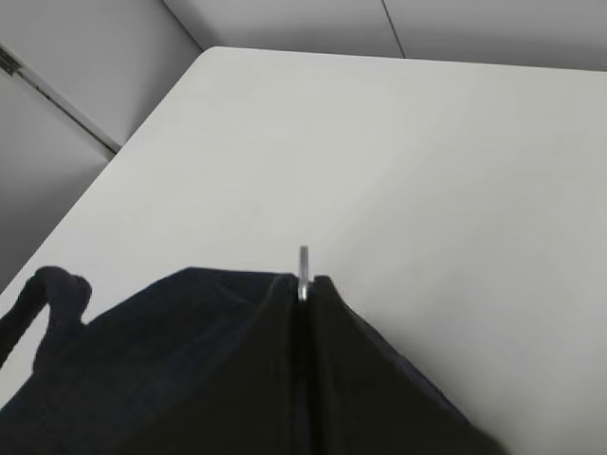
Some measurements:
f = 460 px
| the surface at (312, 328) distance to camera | 95 mm |
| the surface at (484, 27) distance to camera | 457 mm |
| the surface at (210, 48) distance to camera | 759 mm |
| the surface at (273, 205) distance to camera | 482 mm |
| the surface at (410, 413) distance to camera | 65 mm |
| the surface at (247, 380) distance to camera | 74 mm |
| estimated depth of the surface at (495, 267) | 335 mm |
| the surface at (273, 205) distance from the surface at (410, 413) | 422 mm |
